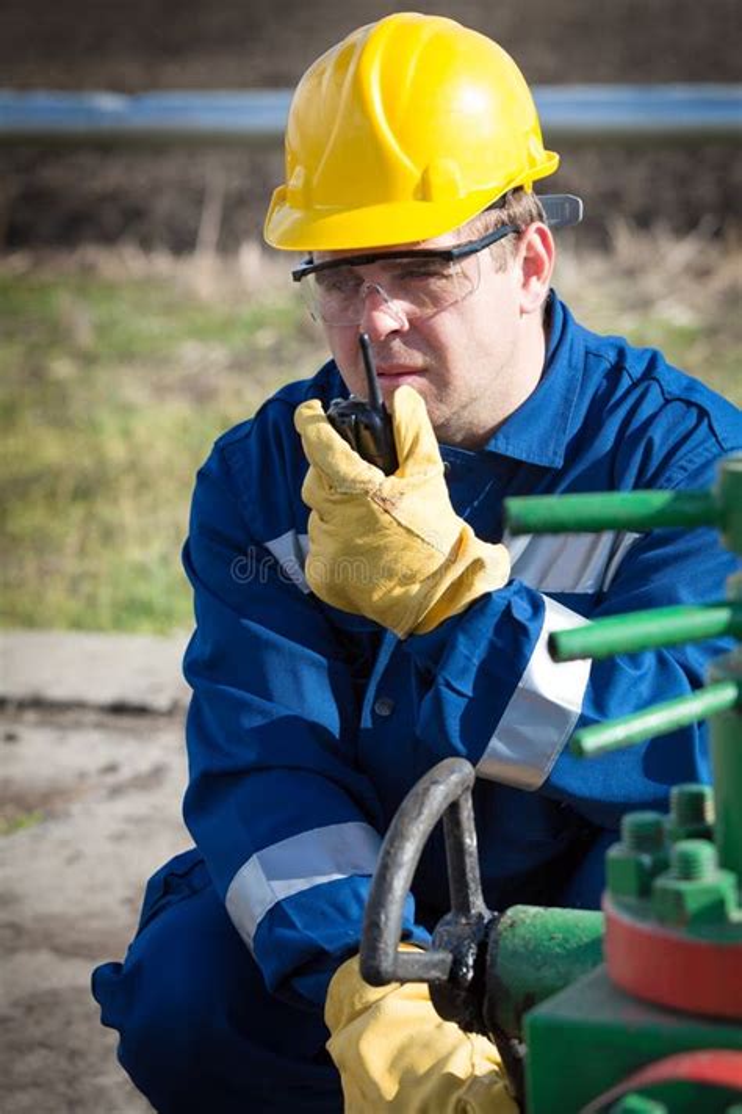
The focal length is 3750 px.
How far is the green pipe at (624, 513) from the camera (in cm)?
233.4
